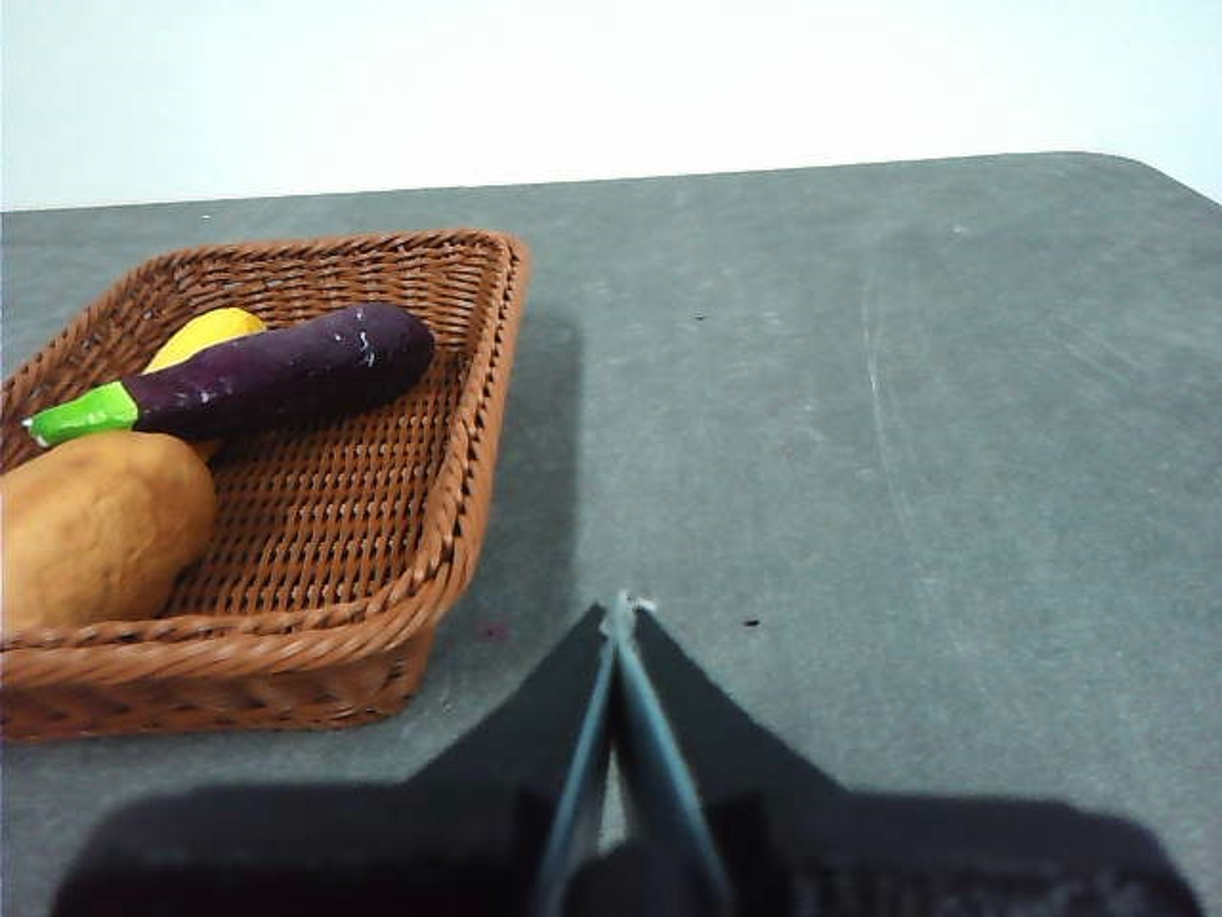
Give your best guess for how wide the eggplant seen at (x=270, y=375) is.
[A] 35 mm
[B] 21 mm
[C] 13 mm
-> [A] 35 mm
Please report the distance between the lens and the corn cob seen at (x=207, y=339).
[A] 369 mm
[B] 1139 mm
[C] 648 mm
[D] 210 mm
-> [A] 369 mm
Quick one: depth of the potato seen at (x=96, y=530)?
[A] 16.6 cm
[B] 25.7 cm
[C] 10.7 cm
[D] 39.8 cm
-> [B] 25.7 cm
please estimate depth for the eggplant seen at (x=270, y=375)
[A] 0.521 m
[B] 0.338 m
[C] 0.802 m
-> [B] 0.338 m
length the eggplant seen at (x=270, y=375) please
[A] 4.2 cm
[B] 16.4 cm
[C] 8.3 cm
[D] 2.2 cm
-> [B] 16.4 cm
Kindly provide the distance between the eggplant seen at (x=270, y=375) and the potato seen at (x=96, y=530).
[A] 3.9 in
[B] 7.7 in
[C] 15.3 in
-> [A] 3.9 in
